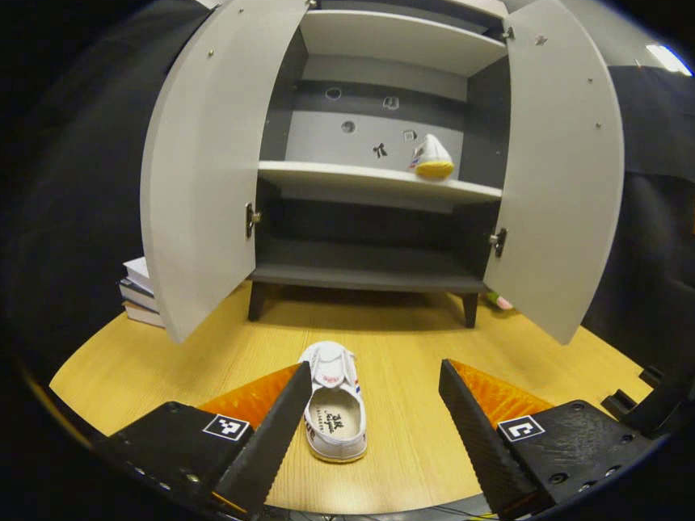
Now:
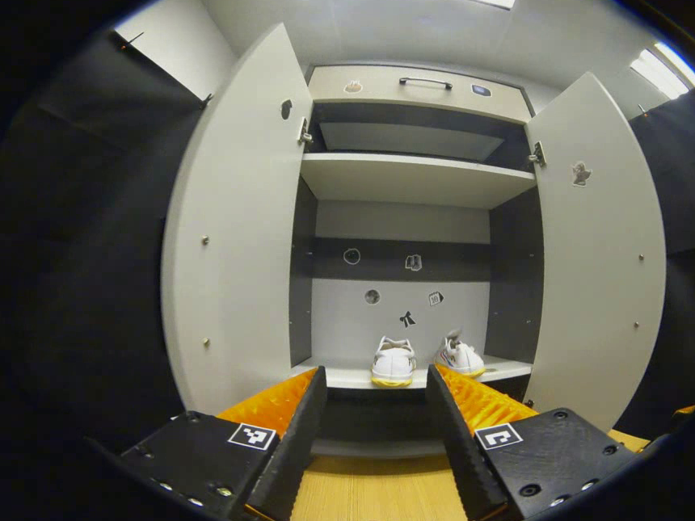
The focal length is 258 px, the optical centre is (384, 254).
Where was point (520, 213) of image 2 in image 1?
[492, 78]
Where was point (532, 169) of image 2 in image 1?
[504, 41]
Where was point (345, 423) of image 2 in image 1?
[309, 250]
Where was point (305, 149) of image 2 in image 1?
[309, 8]
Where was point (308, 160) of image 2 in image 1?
[309, 14]
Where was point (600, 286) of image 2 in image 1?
[555, 95]
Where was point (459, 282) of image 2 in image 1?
[433, 125]
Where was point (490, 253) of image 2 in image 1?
[465, 108]
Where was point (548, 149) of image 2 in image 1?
[518, 30]
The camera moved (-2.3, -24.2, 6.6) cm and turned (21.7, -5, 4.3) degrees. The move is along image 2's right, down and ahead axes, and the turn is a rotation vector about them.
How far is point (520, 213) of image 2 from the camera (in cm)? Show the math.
Match in image 1: (492, 78)
Lens distortion: too large to triangulate
Depth ≈ 52.3 cm
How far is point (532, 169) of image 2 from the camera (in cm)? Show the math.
Match in image 1: (504, 41)
Lens distortion: too large to triangulate
Depth ≈ 44.9 cm
